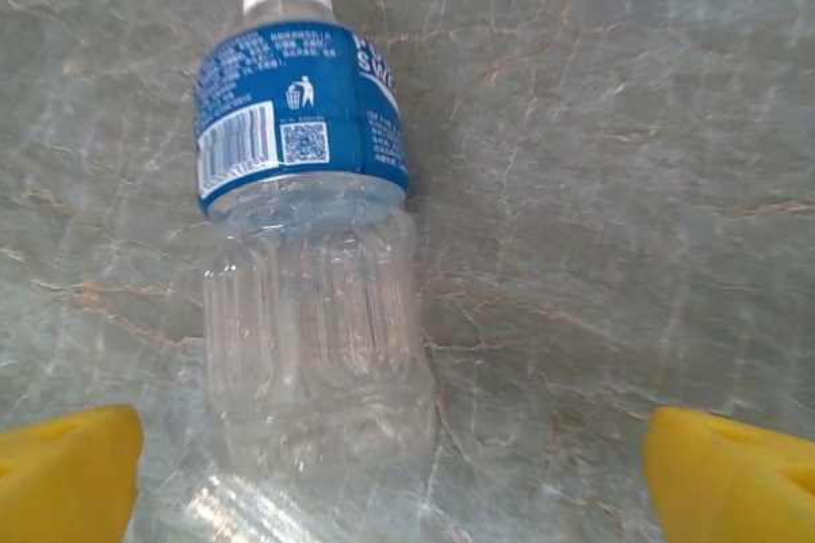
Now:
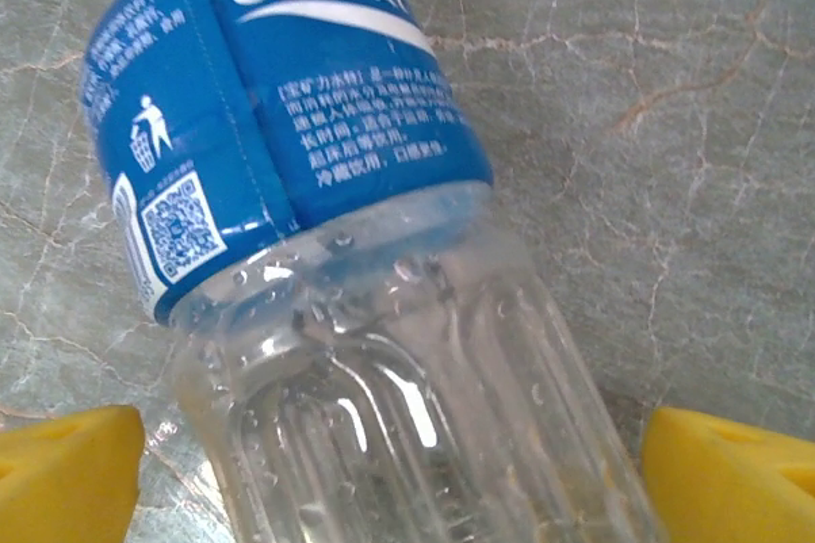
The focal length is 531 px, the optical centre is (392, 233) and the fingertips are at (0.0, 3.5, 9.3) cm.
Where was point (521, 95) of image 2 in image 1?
[423, 67]
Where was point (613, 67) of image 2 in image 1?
[479, 45]
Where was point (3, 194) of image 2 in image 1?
[91, 154]
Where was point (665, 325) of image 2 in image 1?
[512, 194]
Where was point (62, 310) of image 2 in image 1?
[133, 222]
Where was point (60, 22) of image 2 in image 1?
[126, 43]
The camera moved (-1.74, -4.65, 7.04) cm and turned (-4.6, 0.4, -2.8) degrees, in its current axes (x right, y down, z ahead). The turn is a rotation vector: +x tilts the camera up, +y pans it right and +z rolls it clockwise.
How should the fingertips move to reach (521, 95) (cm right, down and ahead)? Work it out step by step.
Same point in image 1: (423, 67)
Lens distortion: small
Without the rotation = (423, 67) rotated by (4.6, -0.4, 2.8) degrees = (429, 21)
Shift in x = 429 - 521 = -92 px
Pixels from centre = 429 - 392 = 37 px
Depth = (focal length * move right - pixels from centre * move ahead) / shift = (531 * (-1.74) - 37 * 7.04) / (-92) = (-923.94 - 260.48) / (-92) = -1184.42 / (-92) = 12.9 cm
Right of the camera = (x - centre x) * depth / focal length = (521 - 392) * 12.9 / 531 = 3.1 cm
Down from the camera = (y - centre y) * depth / focal length = (95 - 233) * 12.9 / 531 = -3.4 cm
From the fingertips = (right, down, depth) - fingertips = (3.1, -3.4, 12.9) - (0.0, 3.5, 9.3) = (3.1, -6.9, 3.6) cm
Would closing now pinch that exact spot? no
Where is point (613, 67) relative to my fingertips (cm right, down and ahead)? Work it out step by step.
Same point in image 1: (479, 45)
Lens distortion: small
Without the rotation = (479, 45) rotated by (4.6, -0.4, 2.8) degrees = (488, 0)
Shift in x = 488 - 613 = -125 px
Pixels from centre = 488 - 392 = 96 px
Depth = (focal length * move right - pixels from centre * move ahead) / shift = (531 * (-1.74) - 96 * 7.04) / (-125) = (-923.94 - 675.84) / (-125) = -1599.78 / (-125) = 12.8 cm
Right of the camera = (x - centre x) * depth / focal length = (613 - 392) * 12.8 / 531 = 5.3 cm
Down from the camera = (y - centre y) * depth / focal length = (67 - 233) * 12.8 / 531 = -4.0 cm
From the fingertips = (right, down, depth) - fingertips = (5.3, -4.0, 12.8) - (0.0, 3.5, 9.3) = (5.3, -7.5, 3.5) cm
Would closing now pinch that exact spot? no
